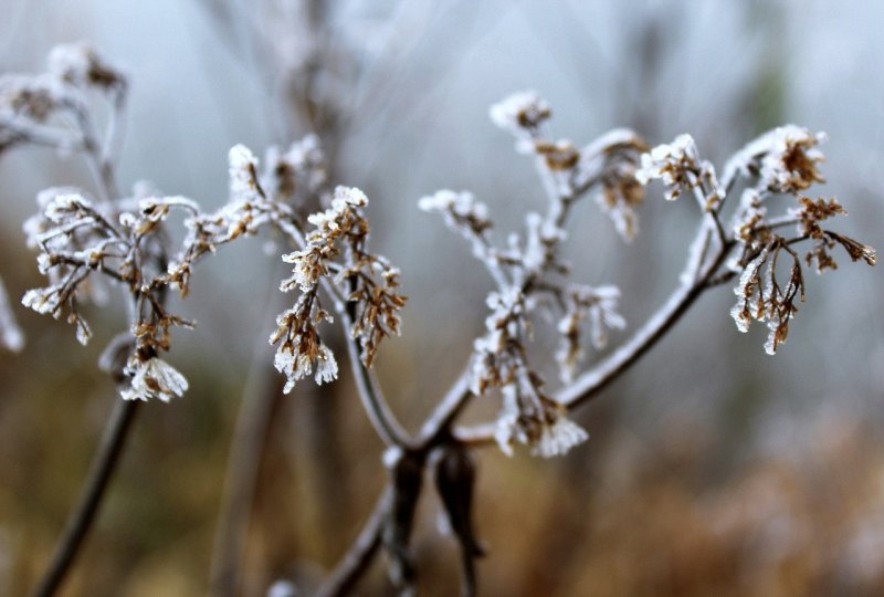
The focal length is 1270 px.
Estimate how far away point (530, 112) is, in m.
0.190
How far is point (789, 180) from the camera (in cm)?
16.4
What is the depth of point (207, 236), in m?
0.165
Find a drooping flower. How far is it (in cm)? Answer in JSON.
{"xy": [153, 380], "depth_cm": 15.8}
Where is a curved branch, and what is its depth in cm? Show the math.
Location: (642, 338)
Endpoints: (565, 405), (728, 250)
Size in the image = √((728 - 565)² + (405 - 250)²) = 225 px
Real size ≈ 3.2 cm
Distance = focal length × real size / size in the image = 1270 × 3.2 / 225 = 18.1 cm
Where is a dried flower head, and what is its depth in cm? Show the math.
Location: (535, 421)
Endpoints: (502, 390), (570, 448)
Size in the image = √((570 - 502)² + (448 - 390)²) = 89 px
Real size ≈ 1.2 cm
Distance = focal length × real size / size in the image = 1270 × 1.2 / 89 = 17.1 cm
